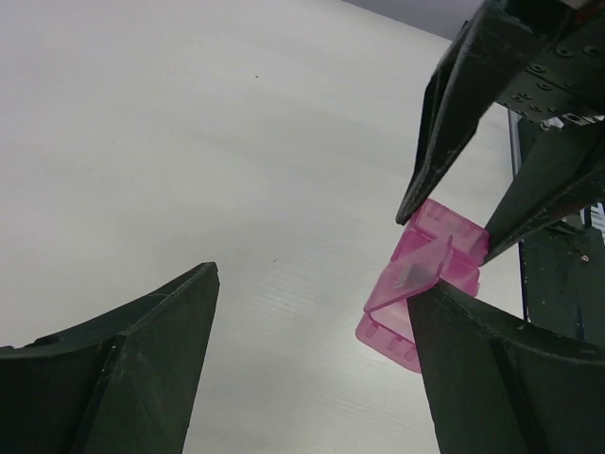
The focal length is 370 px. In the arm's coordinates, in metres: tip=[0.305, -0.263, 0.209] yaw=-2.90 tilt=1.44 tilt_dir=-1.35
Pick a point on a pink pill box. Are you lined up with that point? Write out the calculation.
Pink pill box: at (441, 245)
Going straight down, the gripper lands at: (272, 370)
Error right in the image ≈ 0.044 m
Error up in the image ≈ 0.004 m
Image right, in the arm's axes = (cos(yaw), sin(yaw)) = (cos(-2.90), sin(-2.90)) = (-0.971, -0.239)
Image up, in the arm's axes = (-sin(yaw), cos(yaw)) = (0.239, -0.971)
Move = error right * image right + error up * image up = 0.044 * (-0.971, -0.239) + 0.004 * (0.239, -0.971) = (-0.042, -0.014) m
New position = tip + move = (0.305, -0.263) + (-0.042, -0.014) = (0.263, -0.277) m
Distance to move = sqrt((-0.042)^2 + (-0.014)^2) = 0.044 m
Lined up (within 0.02 m)? 0.044 >= 0.02, so no
